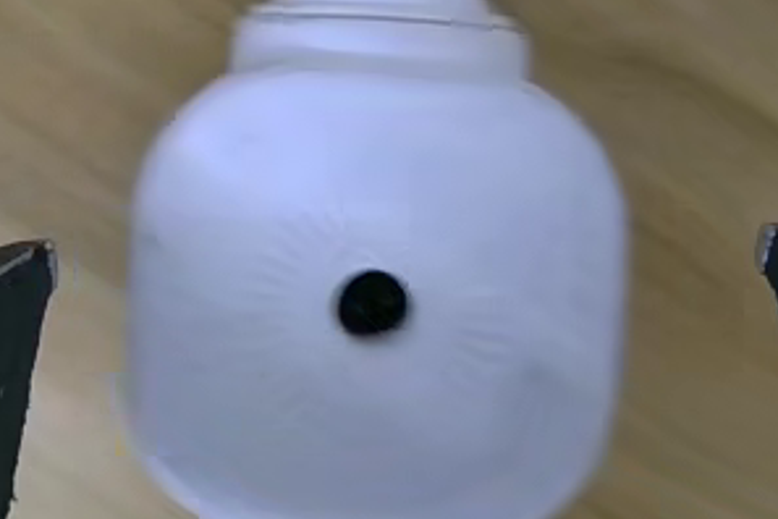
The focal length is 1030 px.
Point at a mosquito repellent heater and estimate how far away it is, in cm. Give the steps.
Position in the image: (375, 310)
Edge pixels: (148, 159), (613, 182)
Apparent size = sqrt((613 - 148)^2 + (182 - 159)^2) = 466 px
True size ≈ 5.0 cm
Depth = focal length * true size / apparent size = 1030 * 5.0 / 466 = 11.1 cm
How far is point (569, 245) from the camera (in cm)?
10.8
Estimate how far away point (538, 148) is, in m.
0.108
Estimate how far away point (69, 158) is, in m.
0.149
